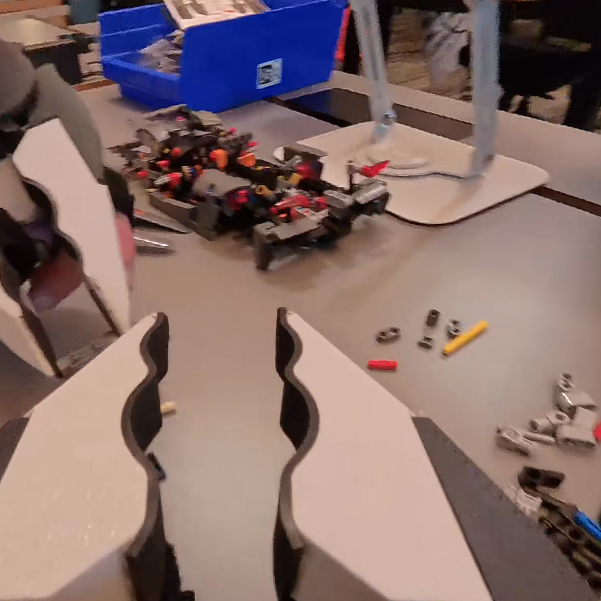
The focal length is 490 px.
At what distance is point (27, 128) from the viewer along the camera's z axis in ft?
0.66

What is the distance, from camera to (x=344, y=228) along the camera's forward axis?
37.5cm

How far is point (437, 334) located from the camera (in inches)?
12.41

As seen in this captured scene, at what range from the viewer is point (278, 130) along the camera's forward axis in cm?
62.0

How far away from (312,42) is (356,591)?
0.79 metres

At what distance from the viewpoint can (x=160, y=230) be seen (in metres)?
0.41

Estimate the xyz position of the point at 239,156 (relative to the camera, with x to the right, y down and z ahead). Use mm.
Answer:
(-58, -122, 436)

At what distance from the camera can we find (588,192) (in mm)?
482

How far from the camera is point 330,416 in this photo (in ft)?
0.31

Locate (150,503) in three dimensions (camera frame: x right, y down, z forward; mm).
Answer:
(-23, 31, 69)

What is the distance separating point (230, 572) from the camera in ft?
0.60

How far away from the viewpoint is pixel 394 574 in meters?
0.07

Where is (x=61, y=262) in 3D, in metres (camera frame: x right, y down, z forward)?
(-0.127, -0.020, 0.244)
